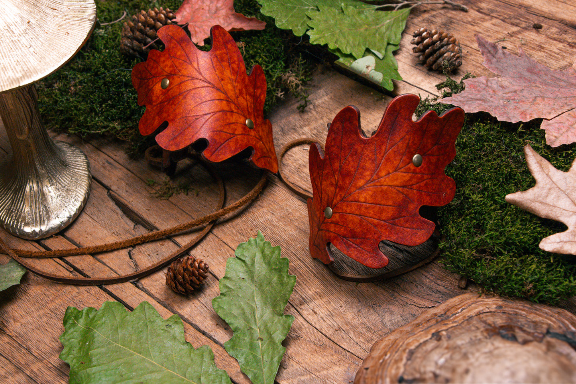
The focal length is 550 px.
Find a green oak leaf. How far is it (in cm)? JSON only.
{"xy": [133, 347], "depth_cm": 28.5}
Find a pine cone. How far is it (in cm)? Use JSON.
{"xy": [144, 32], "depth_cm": 37.2}
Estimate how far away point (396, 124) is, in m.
0.286
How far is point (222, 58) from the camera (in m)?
0.327
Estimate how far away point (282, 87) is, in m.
0.400
